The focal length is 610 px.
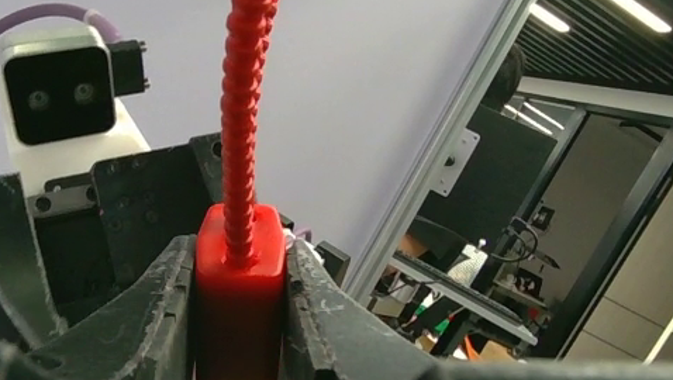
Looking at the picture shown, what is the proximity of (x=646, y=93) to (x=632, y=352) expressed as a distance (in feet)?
6.275

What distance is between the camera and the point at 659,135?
5255mm

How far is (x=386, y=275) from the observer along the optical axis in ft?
3.736

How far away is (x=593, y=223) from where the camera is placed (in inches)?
209.56

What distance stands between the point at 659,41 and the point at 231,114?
4.634 metres

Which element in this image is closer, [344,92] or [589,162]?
[344,92]

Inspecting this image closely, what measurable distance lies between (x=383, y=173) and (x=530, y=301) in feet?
15.084

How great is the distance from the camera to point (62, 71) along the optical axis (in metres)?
0.227

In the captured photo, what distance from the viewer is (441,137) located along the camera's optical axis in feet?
2.927

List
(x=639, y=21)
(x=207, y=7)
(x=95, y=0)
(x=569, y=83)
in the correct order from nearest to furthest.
(x=95, y=0), (x=207, y=7), (x=639, y=21), (x=569, y=83)

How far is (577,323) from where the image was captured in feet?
15.488

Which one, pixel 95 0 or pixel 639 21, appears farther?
pixel 639 21

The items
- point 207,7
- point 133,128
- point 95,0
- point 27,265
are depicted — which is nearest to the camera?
point 27,265

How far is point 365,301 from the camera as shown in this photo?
2.998 ft

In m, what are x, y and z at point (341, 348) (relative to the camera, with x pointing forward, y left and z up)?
(0.082, 0.000, -0.021)

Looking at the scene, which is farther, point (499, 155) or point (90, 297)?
point (499, 155)

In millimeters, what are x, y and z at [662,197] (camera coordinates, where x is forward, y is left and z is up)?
(4691, -2293, -51)

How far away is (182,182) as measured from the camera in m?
0.235

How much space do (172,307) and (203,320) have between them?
2.0 centimetres

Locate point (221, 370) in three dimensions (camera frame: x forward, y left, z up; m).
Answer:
(0.120, 0.023, -0.036)

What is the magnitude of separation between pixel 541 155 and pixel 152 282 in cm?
100.1

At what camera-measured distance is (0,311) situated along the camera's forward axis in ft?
0.641

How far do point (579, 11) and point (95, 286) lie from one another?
15.040ft
